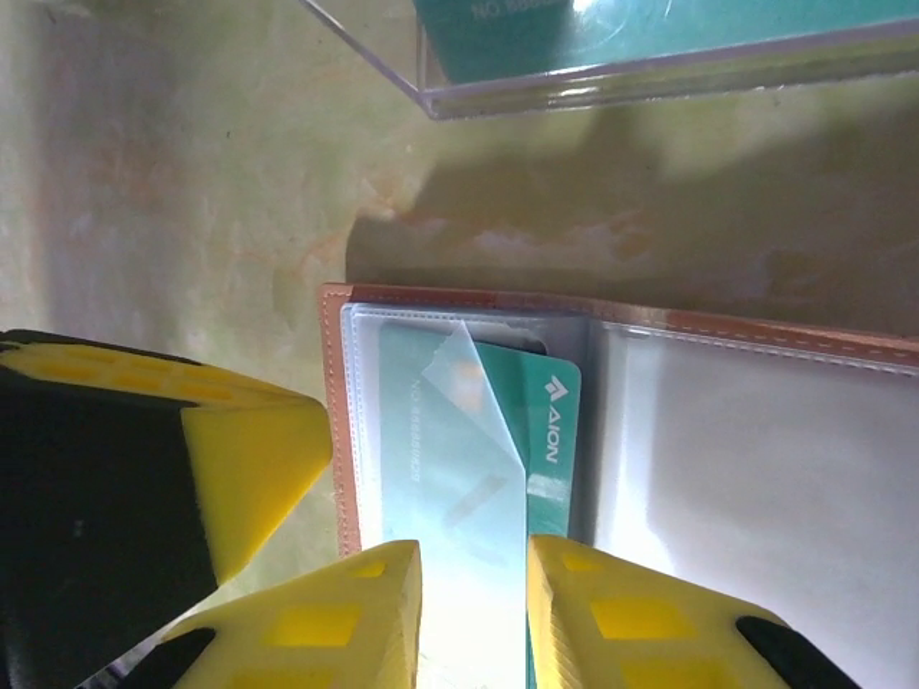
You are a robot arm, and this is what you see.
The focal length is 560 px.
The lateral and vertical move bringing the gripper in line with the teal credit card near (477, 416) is 0.1 cm to the right and 0.5 cm up.
